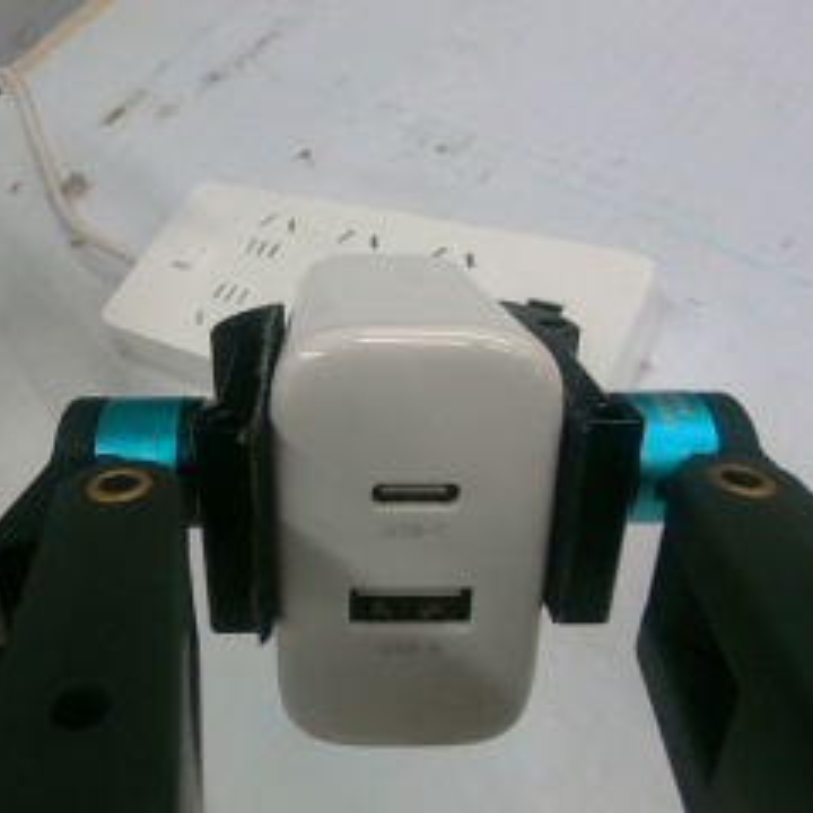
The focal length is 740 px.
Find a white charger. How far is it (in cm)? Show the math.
Location: (414, 398)
Edges: (279, 499), (550, 499)
Span in pixels = 550 - 279 = 271 px
True span ≈ 3.1 cm
Distance from the camera = focal length * true span / span in pixels = 740 * 3.1 / 271 = 8.5 cm
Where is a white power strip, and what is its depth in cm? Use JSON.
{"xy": [221, 265], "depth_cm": 31.4}
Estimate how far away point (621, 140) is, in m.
0.313
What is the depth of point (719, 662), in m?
0.066
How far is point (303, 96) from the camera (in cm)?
41.4
